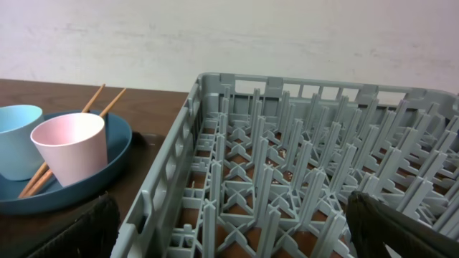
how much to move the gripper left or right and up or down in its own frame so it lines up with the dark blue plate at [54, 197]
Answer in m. Left: 0.187 m and down: 0.101 m.
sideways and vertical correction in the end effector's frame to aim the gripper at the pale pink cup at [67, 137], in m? Left: 0.211 m and down: 0.066 m.
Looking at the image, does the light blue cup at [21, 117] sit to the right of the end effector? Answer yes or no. No.
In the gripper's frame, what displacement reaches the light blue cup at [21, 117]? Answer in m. Left: 0.281 m, down: 0.046 m and forward: 0.217 m.
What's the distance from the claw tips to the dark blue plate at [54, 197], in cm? 24.5 cm.
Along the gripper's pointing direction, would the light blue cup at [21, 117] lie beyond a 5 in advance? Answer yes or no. Yes.
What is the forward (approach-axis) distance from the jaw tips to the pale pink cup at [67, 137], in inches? 7.7 in.
